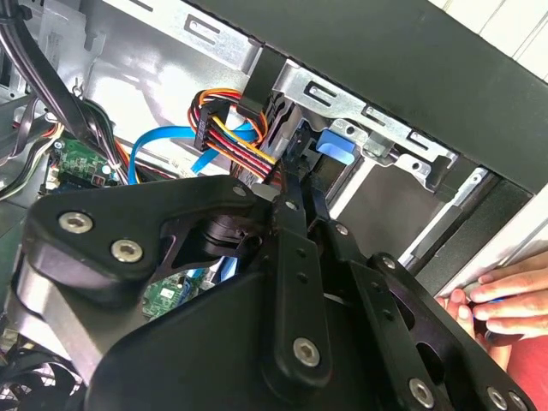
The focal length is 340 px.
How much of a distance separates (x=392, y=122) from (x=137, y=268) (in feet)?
0.35

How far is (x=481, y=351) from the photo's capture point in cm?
9.4

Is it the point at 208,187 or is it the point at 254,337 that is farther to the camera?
the point at 208,187

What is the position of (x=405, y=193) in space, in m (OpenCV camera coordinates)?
(0.085, -0.006, 0.216)

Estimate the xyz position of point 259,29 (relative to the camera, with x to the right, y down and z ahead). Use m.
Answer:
(-0.005, -0.057, 0.111)

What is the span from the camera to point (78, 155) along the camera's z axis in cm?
29.6

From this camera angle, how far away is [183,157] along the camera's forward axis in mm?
315

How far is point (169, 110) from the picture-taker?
29.6cm

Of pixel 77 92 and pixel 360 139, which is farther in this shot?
pixel 77 92

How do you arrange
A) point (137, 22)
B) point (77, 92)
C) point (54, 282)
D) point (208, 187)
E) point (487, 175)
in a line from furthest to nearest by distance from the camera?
point (137, 22), point (77, 92), point (487, 175), point (208, 187), point (54, 282)

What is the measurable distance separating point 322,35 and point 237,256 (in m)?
0.08

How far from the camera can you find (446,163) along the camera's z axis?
0.473 ft

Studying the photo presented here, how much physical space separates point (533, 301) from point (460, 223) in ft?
0.92

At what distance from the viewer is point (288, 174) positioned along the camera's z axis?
14.6 centimetres

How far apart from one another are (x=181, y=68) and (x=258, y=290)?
0.25m

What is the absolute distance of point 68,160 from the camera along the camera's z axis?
0.975 ft

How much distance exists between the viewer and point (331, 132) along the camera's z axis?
0.484 feet

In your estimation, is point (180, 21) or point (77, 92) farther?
point (77, 92)

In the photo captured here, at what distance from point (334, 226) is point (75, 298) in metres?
0.09

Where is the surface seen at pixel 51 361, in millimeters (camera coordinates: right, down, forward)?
(-227, 163, 344)

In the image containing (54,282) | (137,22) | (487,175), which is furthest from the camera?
(137,22)

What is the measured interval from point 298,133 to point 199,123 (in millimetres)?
45

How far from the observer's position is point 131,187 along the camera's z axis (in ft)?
0.29
